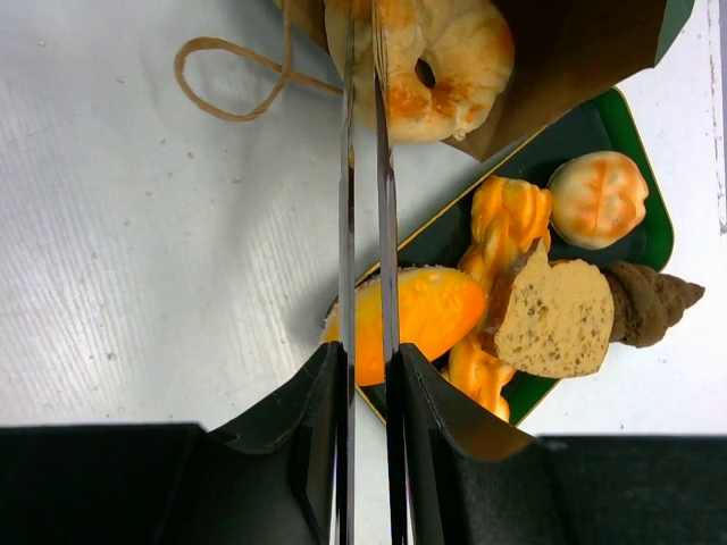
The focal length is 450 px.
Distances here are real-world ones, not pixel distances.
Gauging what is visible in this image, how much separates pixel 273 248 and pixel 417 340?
0.106 m

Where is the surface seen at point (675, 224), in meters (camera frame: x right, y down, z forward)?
(0.302, -0.055, 0.441)

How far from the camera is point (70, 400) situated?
245 millimetres

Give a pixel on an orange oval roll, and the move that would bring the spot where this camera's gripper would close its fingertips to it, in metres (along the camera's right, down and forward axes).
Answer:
[426, 312], offset (0.034, 0.002, 0.119)

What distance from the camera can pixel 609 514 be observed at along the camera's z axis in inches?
1.20

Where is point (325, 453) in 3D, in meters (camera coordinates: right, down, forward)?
(-0.010, 0.039, 0.099)

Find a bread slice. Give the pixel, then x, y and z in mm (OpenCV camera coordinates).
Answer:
(551, 319), at (122, 27, 305)

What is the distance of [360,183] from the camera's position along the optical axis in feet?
0.985

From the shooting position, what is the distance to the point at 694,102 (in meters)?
0.431

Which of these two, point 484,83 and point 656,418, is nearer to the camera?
point 484,83

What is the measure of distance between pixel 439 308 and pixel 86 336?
20.0 centimetres

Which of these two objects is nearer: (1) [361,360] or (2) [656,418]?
(1) [361,360]

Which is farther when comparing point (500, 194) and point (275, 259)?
point (500, 194)

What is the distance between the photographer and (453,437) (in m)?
0.075

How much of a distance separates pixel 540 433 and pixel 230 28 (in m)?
0.395

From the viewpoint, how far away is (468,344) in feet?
1.044

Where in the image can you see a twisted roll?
[506, 227]

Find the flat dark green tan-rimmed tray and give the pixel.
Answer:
(636, 239)

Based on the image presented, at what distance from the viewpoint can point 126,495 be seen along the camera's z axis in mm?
31

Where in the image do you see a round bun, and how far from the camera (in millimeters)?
(596, 199), 330 millimeters

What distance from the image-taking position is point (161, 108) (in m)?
0.246

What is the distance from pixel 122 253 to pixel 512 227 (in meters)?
0.256
